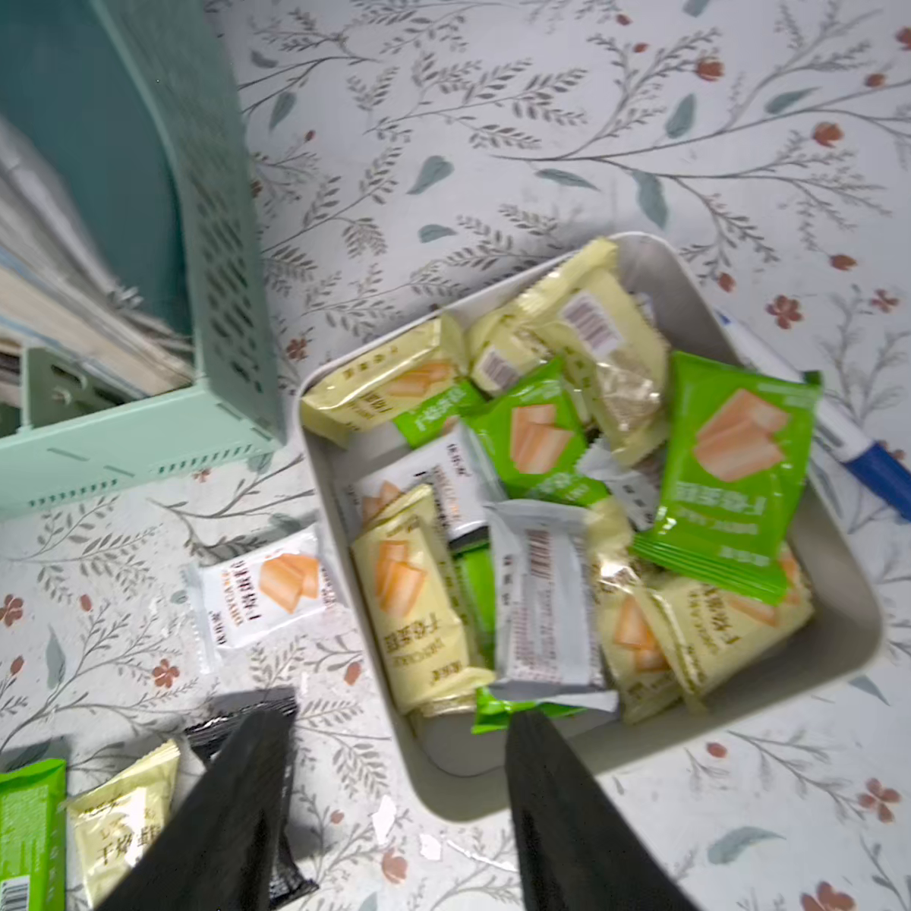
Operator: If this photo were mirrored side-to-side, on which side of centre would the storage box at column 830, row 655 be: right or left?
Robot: left
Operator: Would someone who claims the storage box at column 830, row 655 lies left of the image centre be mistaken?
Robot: yes
